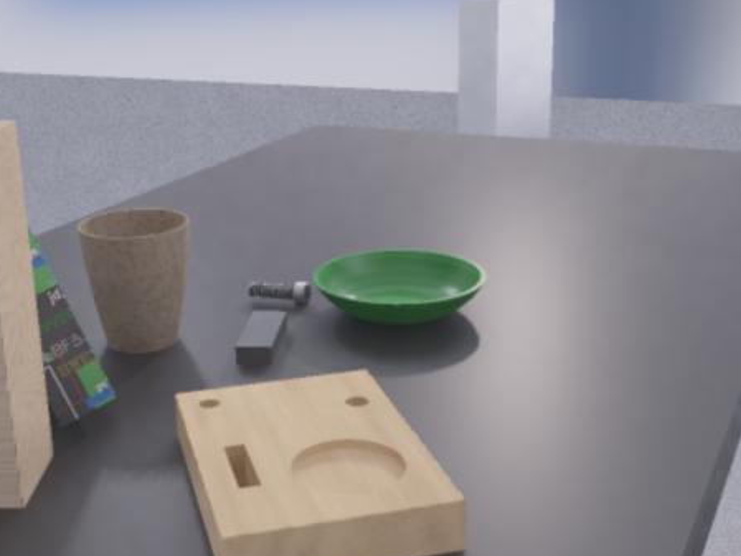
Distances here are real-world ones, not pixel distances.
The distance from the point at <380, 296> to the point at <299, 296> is 55 mm.
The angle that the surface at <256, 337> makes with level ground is 0°.
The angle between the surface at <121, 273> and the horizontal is 83°.
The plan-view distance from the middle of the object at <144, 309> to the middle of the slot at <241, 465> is 224 mm.
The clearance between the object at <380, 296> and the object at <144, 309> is 83 mm.
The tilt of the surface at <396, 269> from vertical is 45°.
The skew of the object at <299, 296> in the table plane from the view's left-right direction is 15°.
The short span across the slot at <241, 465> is 10 mm.
